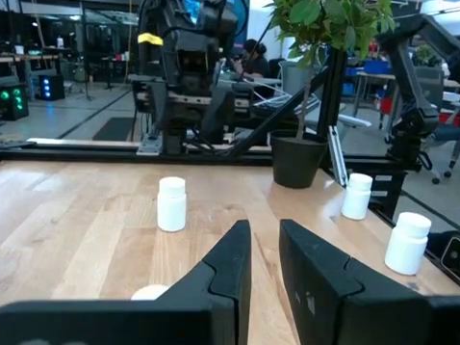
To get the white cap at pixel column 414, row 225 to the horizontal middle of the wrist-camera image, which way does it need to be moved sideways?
left

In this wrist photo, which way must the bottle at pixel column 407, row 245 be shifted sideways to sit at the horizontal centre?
left

